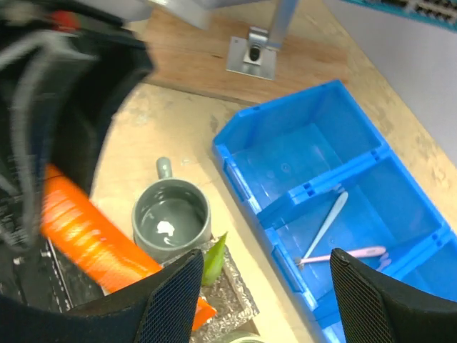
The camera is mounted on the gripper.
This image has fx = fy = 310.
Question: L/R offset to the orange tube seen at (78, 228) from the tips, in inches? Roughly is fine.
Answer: left: 4

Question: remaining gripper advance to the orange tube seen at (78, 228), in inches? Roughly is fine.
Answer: 1

